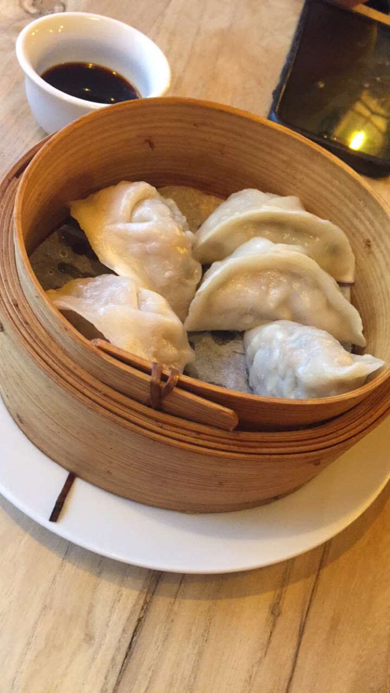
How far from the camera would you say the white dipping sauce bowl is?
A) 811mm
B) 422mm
B) 422mm
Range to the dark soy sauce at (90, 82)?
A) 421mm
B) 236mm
A) 421mm
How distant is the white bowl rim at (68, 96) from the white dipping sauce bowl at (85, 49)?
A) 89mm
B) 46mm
B) 46mm
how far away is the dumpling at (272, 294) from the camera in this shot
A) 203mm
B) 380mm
B) 380mm
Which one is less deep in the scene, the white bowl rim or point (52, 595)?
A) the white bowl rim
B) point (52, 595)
B) point (52, 595)
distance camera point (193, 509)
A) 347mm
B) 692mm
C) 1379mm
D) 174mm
A) 347mm
